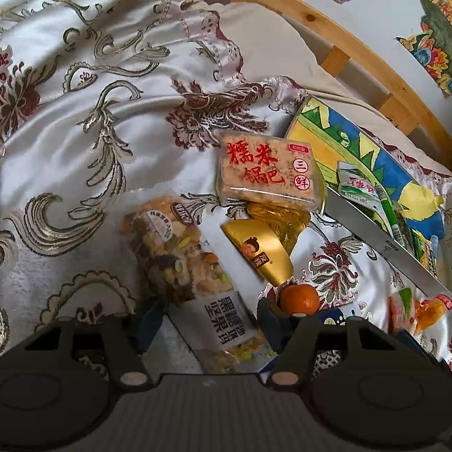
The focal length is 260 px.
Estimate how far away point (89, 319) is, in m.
0.131
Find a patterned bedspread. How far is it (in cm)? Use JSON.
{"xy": [51, 174], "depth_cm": 15.6}
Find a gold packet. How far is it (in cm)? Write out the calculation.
Pixel: (260, 250)
Opposite edges: (238, 219), (286, 280)
Size in pixels = √((286 − 238)² + (280 − 219)²) = 78 px
Real size ≈ 6.2 cm
Depth = focal length × real size / size in pixels = 260 × 6.2 / 78 = 20.7 cm
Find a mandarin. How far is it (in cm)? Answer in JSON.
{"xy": [299, 298], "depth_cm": 19.5}
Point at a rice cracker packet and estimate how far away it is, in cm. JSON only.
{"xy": [267, 170], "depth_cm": 23.3}
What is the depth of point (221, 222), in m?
0.213
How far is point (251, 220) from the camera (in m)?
0.212
